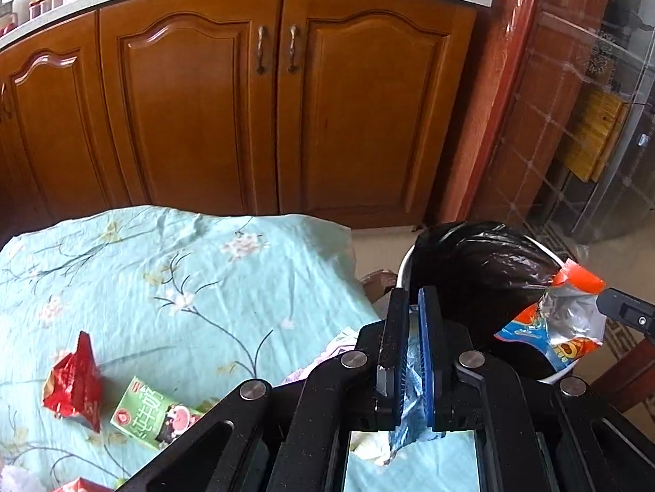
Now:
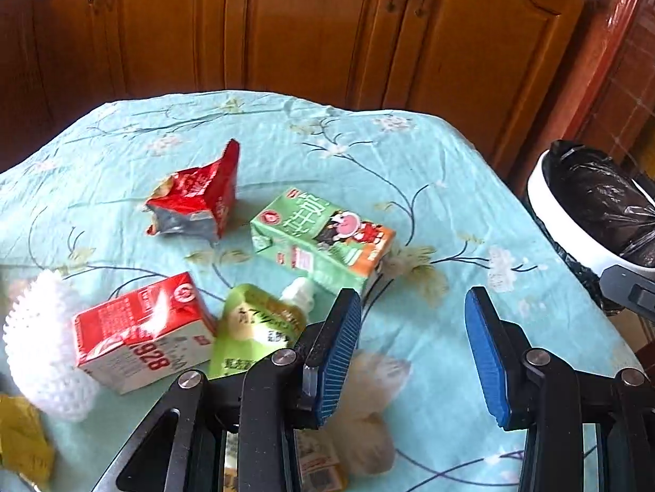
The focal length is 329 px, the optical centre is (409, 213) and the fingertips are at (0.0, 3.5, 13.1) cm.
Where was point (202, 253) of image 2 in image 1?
[95, 436]
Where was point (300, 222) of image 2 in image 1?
[145, 420]
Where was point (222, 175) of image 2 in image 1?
[80, 376]
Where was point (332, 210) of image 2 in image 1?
[166, 404]
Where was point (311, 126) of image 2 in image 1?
[161, 273]
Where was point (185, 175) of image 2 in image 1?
[60, 369]
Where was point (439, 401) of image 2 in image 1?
out of view
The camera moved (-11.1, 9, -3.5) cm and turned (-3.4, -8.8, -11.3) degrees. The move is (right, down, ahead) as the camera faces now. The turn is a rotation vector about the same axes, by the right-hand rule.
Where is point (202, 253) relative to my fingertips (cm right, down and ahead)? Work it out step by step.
In image 1: (95, 436)
Lens distortion: too large to triangulate
Depth by eye: about 19.9 cm
Right of the camera: about -14.7 cm
Down from the camera: about 2.9 cm
Offset = (right, down, depth) - fingertips = (-14.7, 2.9, 19.9) - (0.0, 3.5, 13.1) = (-14.7, -0.6, 6.8) cm
Is that point where the fingertips would close? no
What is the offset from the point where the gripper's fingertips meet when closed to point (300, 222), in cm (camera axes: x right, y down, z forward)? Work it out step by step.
In image 1: (145, 420)
Lens distortion: too large to triangulate
Depth by eye: about 20.3 cm
Right of the camera: about -7.0 cm
Down from the camera: about 0.6 cm
Offset = (right, down, depth) - fingertips = (-7.0, 0.6, 20.3) - (0.0, 3.5, 13.1) = (-7.0, -2.9, 7.2) cm
Is that point where the fingertips would close? no
